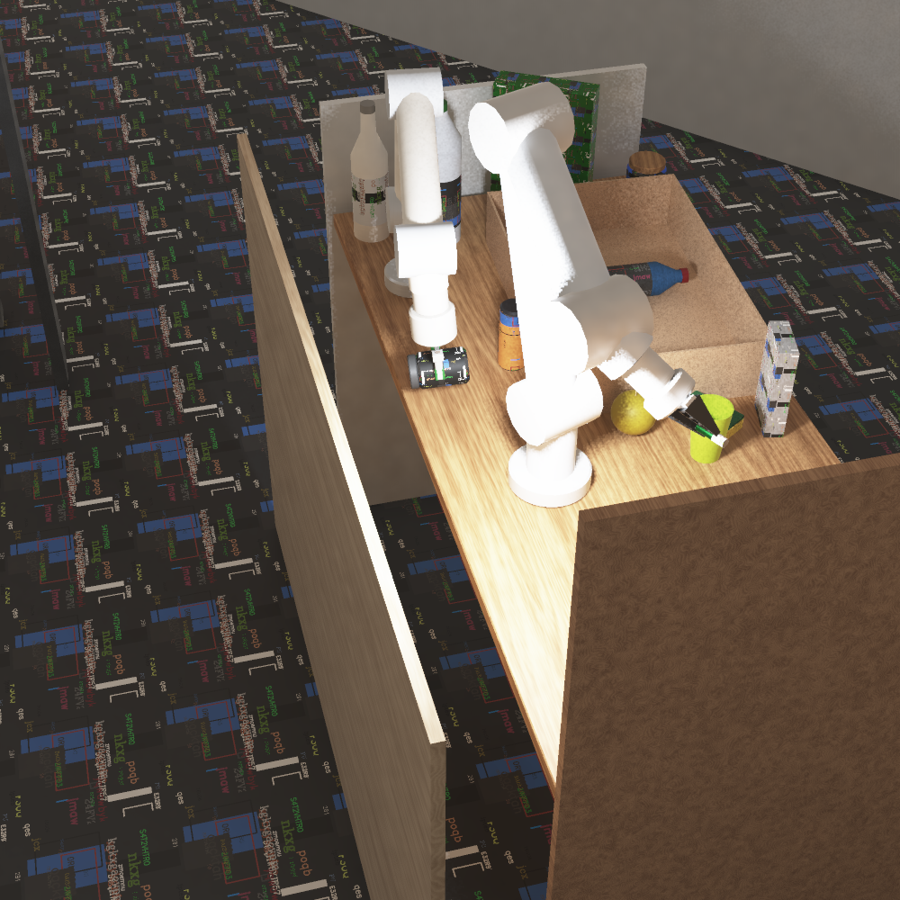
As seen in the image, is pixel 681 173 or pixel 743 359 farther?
pixel 681 173

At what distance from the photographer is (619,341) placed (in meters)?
2.010

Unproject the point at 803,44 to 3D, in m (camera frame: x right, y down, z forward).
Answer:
(1.165, -1.337, 4.843)

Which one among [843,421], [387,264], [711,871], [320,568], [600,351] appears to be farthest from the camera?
[843,421]

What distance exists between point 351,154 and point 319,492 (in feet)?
2.587

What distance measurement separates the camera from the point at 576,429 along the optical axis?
7.948 ft

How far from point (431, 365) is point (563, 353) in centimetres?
58.4

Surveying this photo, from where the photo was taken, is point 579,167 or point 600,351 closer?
point 600,351

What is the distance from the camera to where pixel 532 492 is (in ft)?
8.039

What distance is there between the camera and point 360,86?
218.32 inches

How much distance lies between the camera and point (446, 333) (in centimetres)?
253.7

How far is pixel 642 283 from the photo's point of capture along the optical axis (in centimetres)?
288.6

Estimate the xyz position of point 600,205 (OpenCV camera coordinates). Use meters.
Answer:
(0.316, -0.513, 3.083)

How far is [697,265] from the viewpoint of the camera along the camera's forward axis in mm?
2980

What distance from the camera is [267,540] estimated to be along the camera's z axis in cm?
367.5

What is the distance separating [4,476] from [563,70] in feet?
8.887

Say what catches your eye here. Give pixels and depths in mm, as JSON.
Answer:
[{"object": "box", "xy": [776, 379], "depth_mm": 2522}, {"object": "jar", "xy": [427, 369], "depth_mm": 2586}]

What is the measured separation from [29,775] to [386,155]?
59.39 inches
